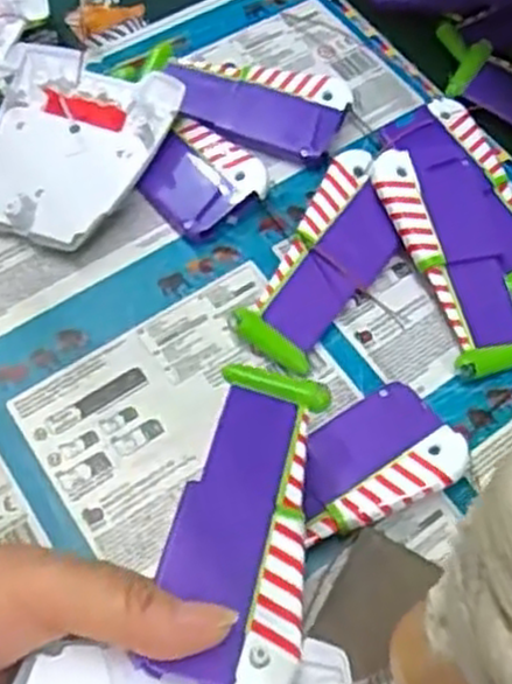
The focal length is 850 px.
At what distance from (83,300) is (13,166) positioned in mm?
84

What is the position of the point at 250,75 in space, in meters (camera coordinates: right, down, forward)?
(-0.003, -0.149, 0.468)

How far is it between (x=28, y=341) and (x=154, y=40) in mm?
204

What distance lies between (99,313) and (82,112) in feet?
0.363

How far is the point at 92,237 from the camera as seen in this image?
1.430 ft

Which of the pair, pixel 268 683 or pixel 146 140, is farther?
pixel 146 140

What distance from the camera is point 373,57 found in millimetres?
498

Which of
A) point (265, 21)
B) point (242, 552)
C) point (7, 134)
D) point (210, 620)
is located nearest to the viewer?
point (210, 620)

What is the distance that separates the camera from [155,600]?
278mm

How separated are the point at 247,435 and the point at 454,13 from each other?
324 millimetres

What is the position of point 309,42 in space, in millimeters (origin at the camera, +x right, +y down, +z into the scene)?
(32, -182, 506)

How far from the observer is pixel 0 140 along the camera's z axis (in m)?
0.453

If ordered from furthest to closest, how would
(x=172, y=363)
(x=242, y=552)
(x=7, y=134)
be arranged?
(x=7, y=134)
(x=172, y=363)
(x=242, y=552)

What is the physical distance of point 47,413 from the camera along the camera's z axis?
397mm

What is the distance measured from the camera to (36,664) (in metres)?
0.284

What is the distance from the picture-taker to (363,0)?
524mm

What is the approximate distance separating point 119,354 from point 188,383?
0.121 ft

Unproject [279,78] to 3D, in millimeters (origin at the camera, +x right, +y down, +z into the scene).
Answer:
(13, -147, 468)

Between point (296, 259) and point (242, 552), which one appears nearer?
point (242, 552)

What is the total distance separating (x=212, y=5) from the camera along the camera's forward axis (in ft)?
1.704

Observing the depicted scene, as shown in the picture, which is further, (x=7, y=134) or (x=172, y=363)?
(x=7, y=134)

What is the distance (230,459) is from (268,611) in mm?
58

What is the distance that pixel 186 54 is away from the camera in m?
0.495
